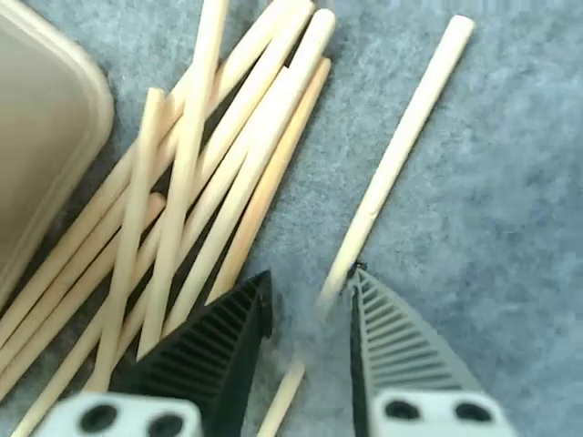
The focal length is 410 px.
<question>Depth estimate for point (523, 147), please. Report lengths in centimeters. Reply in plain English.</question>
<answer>Point (523, 147) is at a depth of 11.3 centimeters.</answer>
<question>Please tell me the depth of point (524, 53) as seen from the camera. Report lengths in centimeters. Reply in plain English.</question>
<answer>In this image, the depth of point (524, 53) is roughly 10.6 centimeters.</answer>
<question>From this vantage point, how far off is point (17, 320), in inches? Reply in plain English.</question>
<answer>Point (17, 320) sits 5.6 inches from the camera.</answer>
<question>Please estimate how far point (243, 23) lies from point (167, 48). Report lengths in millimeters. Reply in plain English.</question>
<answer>The real-world distance between point (243, 23) and point (167, 48) is approximately 23 millimeters.</answer>
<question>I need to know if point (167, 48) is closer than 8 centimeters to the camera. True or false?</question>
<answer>False</answer>
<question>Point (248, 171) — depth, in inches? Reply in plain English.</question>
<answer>The distance between the lens and point (248, 171) is 4.5 inches.</answer>
